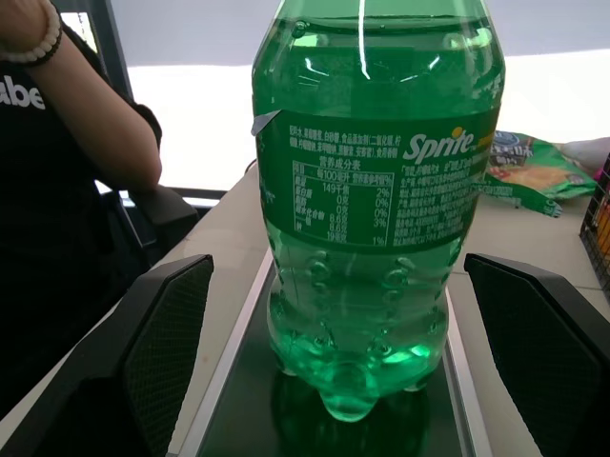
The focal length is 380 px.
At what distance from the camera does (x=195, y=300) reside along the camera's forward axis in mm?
89

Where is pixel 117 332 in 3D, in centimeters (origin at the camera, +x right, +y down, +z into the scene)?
(-3.1, 1.7, 6.2)

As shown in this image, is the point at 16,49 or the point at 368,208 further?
the point at 16,49

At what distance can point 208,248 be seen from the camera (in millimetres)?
352

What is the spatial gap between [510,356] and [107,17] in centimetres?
108.1

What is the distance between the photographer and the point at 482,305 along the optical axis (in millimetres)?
93

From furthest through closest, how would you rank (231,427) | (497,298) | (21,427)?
(231,427) > (497,298) > (21,427)

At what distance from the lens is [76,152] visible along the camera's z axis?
1.798 ft

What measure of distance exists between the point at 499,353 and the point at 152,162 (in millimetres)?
636

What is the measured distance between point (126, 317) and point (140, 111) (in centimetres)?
63.8

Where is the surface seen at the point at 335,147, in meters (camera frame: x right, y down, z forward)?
(0.007, -0.018, 0.085)

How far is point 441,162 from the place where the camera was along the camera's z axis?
0.087m

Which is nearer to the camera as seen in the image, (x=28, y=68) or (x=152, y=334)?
(x=152, y=334)

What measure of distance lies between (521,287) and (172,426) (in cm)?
7.5

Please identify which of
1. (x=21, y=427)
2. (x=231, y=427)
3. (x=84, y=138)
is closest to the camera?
(x=21, y=427)

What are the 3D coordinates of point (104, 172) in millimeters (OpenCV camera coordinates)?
(-316, -89, 592)

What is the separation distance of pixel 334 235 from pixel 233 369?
0.084 m

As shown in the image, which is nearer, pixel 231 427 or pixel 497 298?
pixel 497 298

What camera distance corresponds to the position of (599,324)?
0.206 feet

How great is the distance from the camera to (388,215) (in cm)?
9.1

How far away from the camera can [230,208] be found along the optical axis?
423mm

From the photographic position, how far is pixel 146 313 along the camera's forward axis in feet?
0.217
